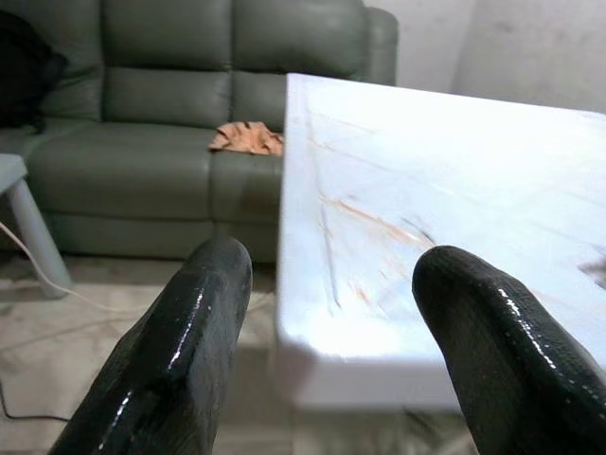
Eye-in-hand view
Query: Say the depth of the spot at pixel (191, 347).
1. 124 millimetres 2. 254 millimetres 3. 60 millimetres 4. 520 millimetres
Result: 3
Query: Say the depth of the spot at pixel (586, 318).
1. 250 millimetres 2. 459 millimetres
Result: 1
Query: Say the depth of the spot at pixel (376, 185).
1. 270 millimetres 2. 399 millimetres 3. 590 millimetres 4. 872 millimetres
Result: 2
Query: Say the depth of the spot at pixel (448, 202).
1. 654 millimetres 2. 383 millimetres 3. 1116 millimetres
Result: 2
Query: Say the depth of the spot at pixel (435, 225).
1. 192 millimetres 2. 338 millimetres 3. 109 millimetres 4. 62 millimetres
Result: 2
Query: Say the depth of the spot at pixel (445, 308).
1. 156 millimetres 2. 50 millimetres 3. 88 millimetres
Result: 3
Query: Depth estimate for the spot at pixel (346, 237), please.
1. 305 millimetres 2. 519 millimetres
Result: 1
